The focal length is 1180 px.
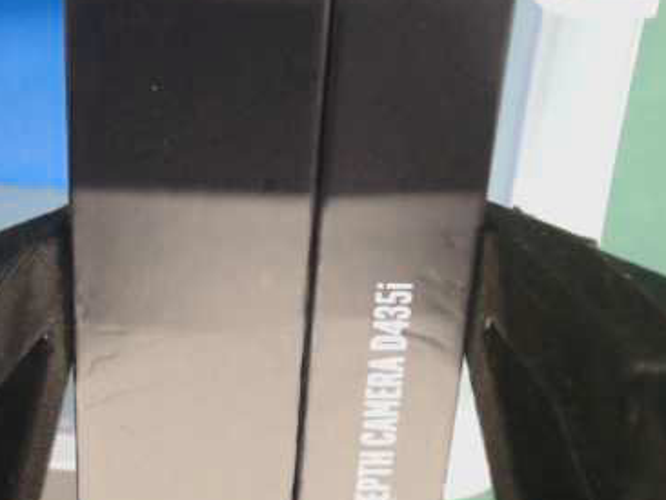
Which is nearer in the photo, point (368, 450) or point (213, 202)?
point (213, 202)

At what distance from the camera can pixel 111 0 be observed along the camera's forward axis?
4.77 inches

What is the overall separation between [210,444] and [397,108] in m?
0.053

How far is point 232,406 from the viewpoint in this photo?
0.152 m

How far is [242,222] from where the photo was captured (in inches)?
5.43

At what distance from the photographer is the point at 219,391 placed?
0.151m

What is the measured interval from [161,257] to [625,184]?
0.340 metres

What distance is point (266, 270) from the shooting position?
142 mm

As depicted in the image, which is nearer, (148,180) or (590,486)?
(590,486)

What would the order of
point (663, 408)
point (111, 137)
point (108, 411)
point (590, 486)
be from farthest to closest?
point (108, 411)
point (111, 137)
point (590, 486)
point (663, 408)

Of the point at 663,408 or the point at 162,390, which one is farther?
the point at 162,390

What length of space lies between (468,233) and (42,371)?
0.051 meters

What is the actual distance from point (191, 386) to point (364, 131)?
0.041 metres

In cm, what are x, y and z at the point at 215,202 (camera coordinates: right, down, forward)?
(-1.4, -0.5, 13.6)

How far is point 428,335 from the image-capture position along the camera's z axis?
5.84 inches

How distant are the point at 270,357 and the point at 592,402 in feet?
0.176

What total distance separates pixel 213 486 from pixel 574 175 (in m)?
0.147

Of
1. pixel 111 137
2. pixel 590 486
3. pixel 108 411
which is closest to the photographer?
pixel 590 486

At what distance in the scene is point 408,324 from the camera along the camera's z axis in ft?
0.484

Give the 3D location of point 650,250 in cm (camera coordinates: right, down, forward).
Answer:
(12.2, 0.0, 46.3)

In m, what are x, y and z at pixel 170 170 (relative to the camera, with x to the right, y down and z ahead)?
(-0.019, -0.009, 0.134)

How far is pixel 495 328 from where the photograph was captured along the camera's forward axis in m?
0.134

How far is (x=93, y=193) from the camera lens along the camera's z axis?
135 millimetres
